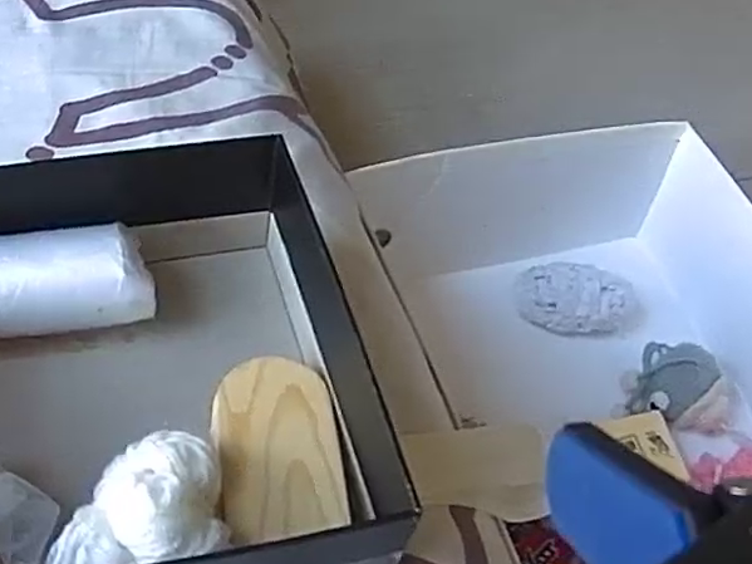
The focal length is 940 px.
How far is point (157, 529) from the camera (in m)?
0.278
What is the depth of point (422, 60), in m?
0.819
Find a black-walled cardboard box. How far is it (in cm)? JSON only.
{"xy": [222, 221], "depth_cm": 41.0}
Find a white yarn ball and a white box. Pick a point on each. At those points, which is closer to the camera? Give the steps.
White yarn ball: pixel (160, 494), depth ≈ 28.2 cm
White box: pixel (642, 199), depth ≈ 63.5 cm
Comparison: 28.2 < 63.5
Answer: white yarn ball
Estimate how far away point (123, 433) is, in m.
0.356
